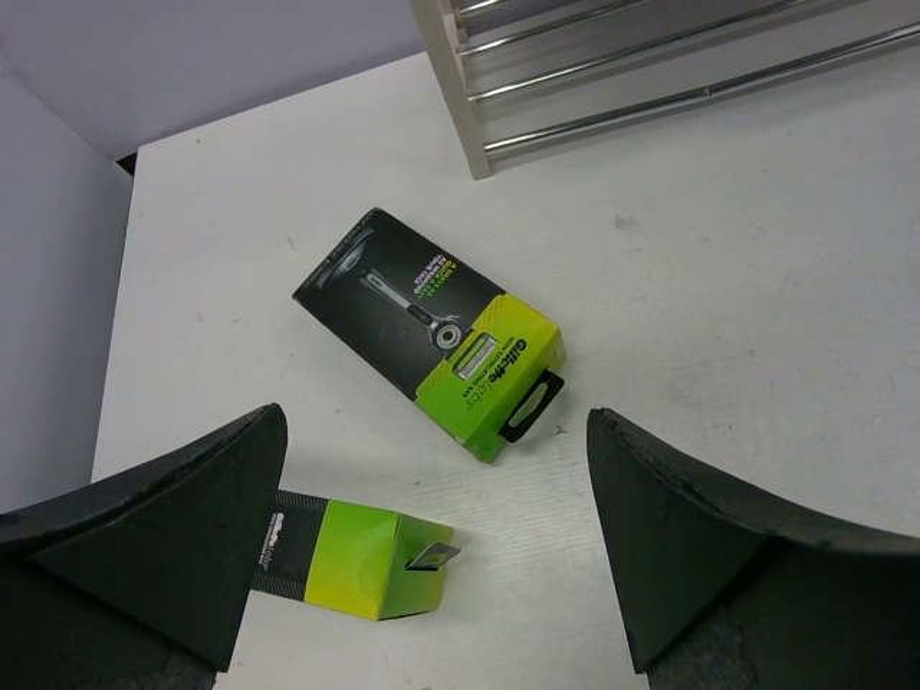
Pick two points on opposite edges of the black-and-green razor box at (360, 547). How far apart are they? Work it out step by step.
Actual span ≈ 5.2 cm
Edge pixels: (344, 611), (370, 508)
Span in the image = √((370 − 344)² + (611 − 508)²) = 106 px
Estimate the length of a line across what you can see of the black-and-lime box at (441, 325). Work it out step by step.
Actual span ≈ 9.4 cm
Edge pixels: (392, 382), (483, 277)
Span in the image = √((483 − 392)² + (382 − 277)²) = 139 px
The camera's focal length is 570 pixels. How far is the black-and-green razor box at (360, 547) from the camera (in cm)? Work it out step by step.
Distance = focal length × actual span / span in the image = 570 × 5.2 / 106 = 28.0 cm
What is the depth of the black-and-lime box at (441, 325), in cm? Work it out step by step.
Distance = focal length × actual span / span in the image = 570 × 9.4 / 139 = 38.5 cm
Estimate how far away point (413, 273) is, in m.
0.404
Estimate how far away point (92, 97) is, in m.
0.573
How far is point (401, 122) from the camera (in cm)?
53.7
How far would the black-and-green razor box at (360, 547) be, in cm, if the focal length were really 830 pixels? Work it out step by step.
Distance = focal length × actual span / span in the image = 830 × 5.2 / 106 = 40.7 cm
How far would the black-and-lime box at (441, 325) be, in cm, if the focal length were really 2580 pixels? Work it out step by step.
Distance = focal length × actual span / span in the image = 2580 × 9.4 / 139 = 174.5 cm
